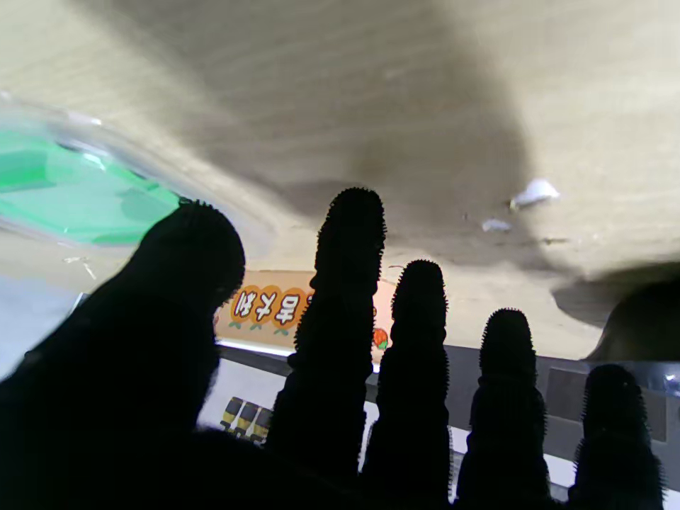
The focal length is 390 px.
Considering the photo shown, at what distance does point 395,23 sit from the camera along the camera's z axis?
0.066 meters

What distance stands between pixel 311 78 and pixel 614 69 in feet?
0.188

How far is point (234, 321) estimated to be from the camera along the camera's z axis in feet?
0.886

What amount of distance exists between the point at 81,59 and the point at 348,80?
6.2 cm

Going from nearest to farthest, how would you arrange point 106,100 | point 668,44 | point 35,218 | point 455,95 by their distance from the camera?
point 668,44, point 455,95, point 106,100, point 35,218

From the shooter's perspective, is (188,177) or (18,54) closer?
(18,54)

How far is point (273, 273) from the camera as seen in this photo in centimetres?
26.7

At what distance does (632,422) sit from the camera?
4.57 inches

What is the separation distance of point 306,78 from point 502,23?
0.040m

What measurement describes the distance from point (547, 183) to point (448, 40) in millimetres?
53

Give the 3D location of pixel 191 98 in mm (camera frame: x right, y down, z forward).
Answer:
(-36, -38, 98)

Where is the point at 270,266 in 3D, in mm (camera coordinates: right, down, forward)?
(-44, 8, 256)

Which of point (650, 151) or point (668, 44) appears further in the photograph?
point (650, 151)

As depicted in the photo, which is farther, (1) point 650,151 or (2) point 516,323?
(2) point 516,323

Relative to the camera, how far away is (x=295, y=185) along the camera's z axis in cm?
13.2

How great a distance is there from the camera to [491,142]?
9.0 cm

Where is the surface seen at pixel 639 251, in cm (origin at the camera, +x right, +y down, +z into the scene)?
(10.4, -0.1, 12.5)

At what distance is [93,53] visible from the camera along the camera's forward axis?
90 millimetres

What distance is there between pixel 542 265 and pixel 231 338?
0.197m

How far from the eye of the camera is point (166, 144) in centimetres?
12.2

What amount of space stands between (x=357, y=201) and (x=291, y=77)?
34 mm

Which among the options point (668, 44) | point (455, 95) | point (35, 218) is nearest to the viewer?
point (668, 44)

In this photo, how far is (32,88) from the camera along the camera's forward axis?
0.108 meters
